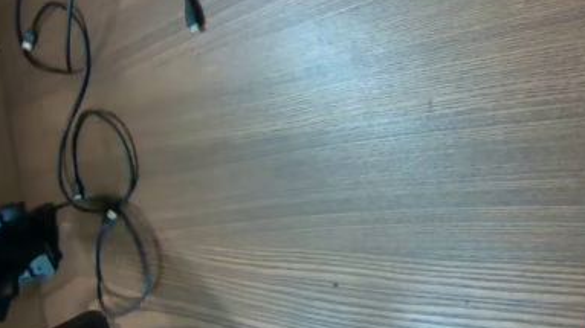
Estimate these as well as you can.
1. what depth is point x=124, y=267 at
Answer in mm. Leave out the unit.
712
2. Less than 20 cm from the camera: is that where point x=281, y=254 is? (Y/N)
N
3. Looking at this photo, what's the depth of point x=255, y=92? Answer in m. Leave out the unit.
0.521
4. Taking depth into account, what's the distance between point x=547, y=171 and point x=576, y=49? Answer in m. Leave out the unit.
0.091
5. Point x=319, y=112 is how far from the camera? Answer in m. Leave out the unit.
0.473
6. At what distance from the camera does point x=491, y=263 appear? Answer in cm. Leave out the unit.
38.6
